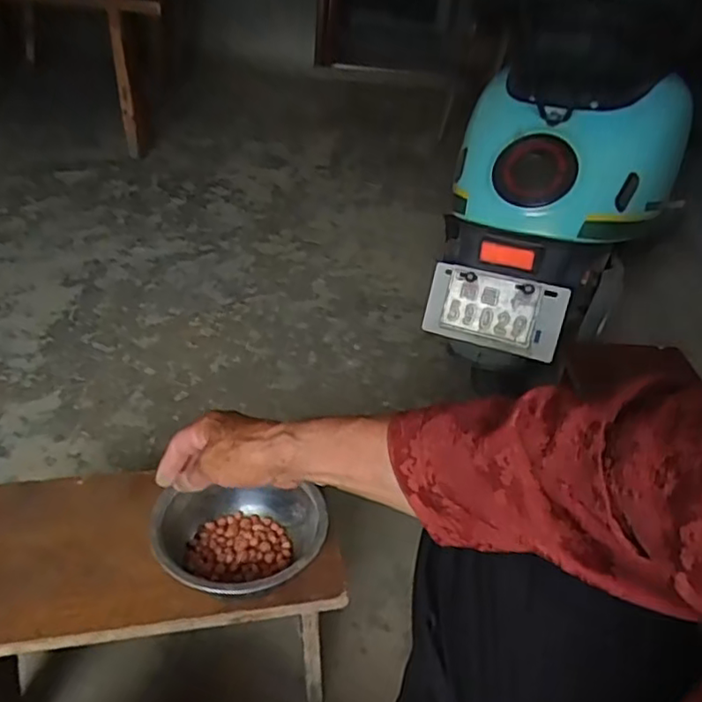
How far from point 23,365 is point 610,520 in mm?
1218

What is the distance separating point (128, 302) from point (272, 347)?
0.404m

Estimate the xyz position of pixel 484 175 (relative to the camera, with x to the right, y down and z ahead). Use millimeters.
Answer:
(220, -289, 1012)

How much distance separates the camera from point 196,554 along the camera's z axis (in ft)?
2.048

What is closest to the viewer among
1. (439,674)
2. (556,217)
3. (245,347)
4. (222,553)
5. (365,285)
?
(439,674)

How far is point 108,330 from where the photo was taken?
1.386 metres

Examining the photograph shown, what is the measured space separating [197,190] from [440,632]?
2.063 m

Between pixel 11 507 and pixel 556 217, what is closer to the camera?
pixel 11 507

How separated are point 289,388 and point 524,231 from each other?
0.556 metres

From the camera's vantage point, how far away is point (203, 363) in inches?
50.76

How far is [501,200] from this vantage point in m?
0.950

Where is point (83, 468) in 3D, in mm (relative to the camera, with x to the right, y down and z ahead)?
(-442, 195, 1017)

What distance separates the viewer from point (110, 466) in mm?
1038

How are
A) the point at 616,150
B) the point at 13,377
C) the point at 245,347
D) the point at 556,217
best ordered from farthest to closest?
the point at 245,347 > the point at 13,377 > the point at 616,150 > the point at 556,217

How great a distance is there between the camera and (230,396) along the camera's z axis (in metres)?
1.217

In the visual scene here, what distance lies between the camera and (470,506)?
0.375m

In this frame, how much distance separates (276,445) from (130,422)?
0.762 meters

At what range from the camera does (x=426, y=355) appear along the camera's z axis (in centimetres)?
136.5

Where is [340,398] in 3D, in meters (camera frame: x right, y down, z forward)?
(-0.020, 0.094, 1.229)

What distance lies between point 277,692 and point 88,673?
0.227 m

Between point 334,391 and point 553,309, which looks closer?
point 553,309

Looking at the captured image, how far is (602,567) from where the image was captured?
1.123ft

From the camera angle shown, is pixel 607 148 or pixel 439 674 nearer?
pixel 439 674
